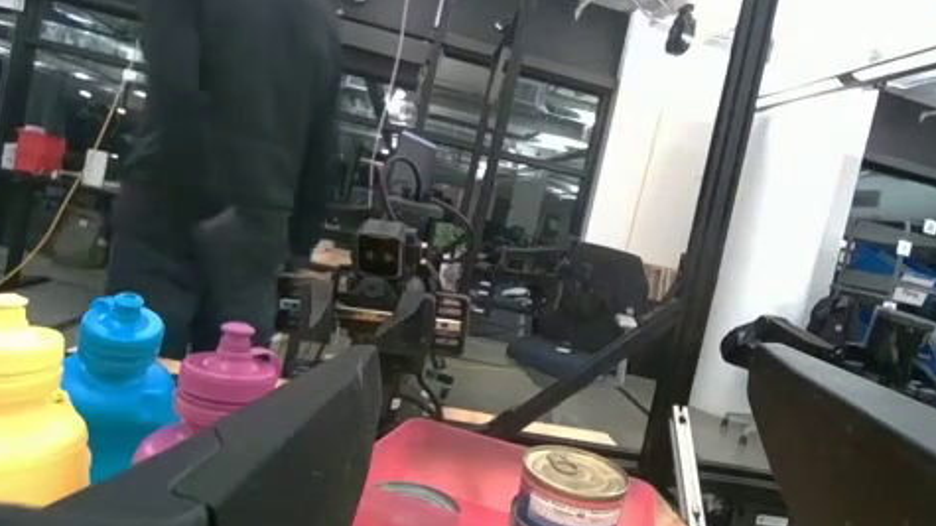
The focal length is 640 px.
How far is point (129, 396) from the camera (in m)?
0.413
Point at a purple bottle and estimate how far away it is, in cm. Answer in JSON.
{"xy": [231, 375], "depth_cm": 31.8}
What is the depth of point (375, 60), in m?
4.552
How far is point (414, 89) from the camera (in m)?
4.599
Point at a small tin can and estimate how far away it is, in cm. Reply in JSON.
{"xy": [574, 485], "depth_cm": 48.0}
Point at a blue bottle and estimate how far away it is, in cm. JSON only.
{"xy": [117, 383], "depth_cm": 41.0}
